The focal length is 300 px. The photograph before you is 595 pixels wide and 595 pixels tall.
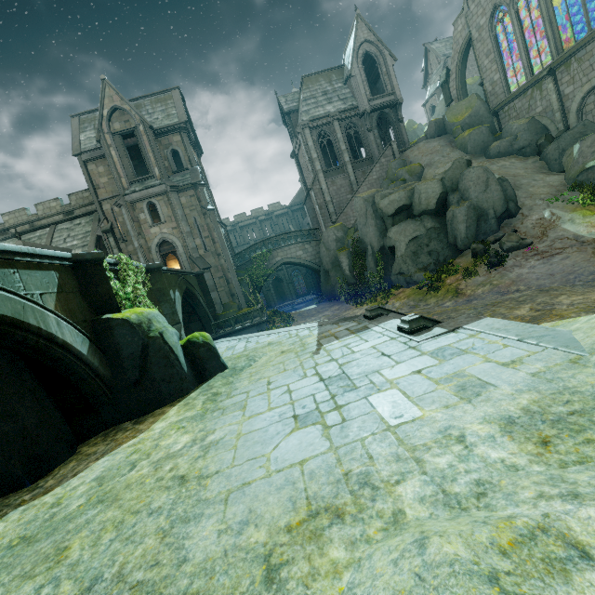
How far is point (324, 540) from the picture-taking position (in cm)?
281

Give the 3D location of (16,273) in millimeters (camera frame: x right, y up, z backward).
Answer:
(-6174, 520, -6531)

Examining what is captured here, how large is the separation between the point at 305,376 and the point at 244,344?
754cm

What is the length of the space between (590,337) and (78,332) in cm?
1067

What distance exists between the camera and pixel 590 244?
13453 mm

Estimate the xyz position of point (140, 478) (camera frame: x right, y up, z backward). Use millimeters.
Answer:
(-2655, -3065, -5043)

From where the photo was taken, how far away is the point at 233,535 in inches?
127

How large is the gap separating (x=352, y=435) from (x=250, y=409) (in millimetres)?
2817

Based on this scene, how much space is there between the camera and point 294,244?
97.1 ft

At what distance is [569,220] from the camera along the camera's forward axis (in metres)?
15.3

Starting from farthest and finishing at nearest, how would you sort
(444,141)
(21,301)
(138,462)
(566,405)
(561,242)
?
(444,141) > (561,242) > (21,301) > (138,462) > (566,405)

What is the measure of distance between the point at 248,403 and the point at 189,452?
5.40 feet

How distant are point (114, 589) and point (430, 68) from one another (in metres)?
81.7

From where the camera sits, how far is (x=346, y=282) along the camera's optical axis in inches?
1052

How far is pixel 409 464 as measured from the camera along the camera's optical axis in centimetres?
339

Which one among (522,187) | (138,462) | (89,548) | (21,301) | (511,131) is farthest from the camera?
(511,131)

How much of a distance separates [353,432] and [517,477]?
2.02 meters

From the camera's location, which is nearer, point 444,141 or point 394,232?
point 394,232

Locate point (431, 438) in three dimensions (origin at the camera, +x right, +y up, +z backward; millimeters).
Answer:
(1668, -1749, -3693)

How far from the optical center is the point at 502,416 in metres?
3.65

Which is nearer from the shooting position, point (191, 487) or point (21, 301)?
point (191, 487)

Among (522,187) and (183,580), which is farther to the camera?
(522,187)

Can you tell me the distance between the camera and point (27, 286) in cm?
671
